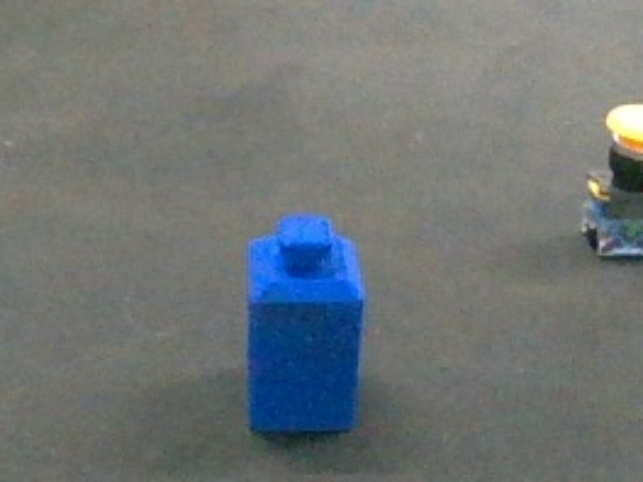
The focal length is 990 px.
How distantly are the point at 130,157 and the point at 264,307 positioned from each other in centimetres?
29.5

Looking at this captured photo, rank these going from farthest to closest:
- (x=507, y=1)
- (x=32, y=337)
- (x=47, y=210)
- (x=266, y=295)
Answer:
(x=507, y=1)
(x=47, y=210)
(x=32, y=337)
(x=266, y=295)

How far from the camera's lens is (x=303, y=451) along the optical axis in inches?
16.27

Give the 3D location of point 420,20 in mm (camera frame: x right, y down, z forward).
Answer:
(89, -204, 924)

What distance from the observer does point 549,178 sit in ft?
2.103

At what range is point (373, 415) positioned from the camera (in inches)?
17.14

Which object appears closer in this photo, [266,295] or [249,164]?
[266,295]

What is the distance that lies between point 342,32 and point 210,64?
140 millimetres

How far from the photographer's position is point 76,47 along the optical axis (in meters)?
0.830

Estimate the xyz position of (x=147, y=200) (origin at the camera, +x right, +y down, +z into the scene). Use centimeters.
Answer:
(-10.7, -2.5, 59.8)

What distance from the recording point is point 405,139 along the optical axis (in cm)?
68.7

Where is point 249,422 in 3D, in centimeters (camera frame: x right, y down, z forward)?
(-3.1, 7.8, 42.1)

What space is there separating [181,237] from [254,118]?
180 millimetres

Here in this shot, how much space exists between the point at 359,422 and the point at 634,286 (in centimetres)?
18.6

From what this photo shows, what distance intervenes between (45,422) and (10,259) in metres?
0.143

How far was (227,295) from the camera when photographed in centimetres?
51.0

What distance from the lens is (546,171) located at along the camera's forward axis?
0.649 meters

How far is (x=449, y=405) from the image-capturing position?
17.50 inches

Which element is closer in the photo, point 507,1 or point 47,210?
point 47,210

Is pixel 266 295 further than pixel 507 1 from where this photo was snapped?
No

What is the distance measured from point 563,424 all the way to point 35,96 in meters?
0.478

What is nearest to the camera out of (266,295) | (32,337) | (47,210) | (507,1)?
(266,295)

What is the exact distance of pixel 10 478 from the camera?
392 mm
